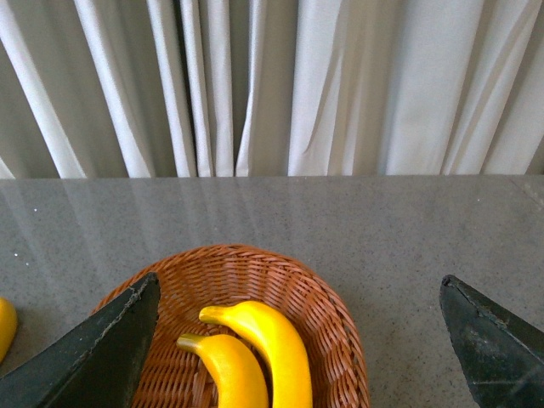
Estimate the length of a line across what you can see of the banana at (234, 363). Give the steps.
True size ≈ 3.8 cm
Opposite edges: (213, 378), (251, 353)
Size in the image = sqrt((251 - 213)^2 + (378 - 353)^2) = 45 px
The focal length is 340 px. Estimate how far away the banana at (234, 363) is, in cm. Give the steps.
Depth = focal length * true size / size in the image = 340 * 3.8 / 45 = 28.7 cm
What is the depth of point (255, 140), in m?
0.620
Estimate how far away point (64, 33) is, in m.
0.549
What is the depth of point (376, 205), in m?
0.559
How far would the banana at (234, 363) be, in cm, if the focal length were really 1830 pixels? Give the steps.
Depth = focal length * true size / size in the image = 1830 * 3.8 / 45 = 154.5 cm
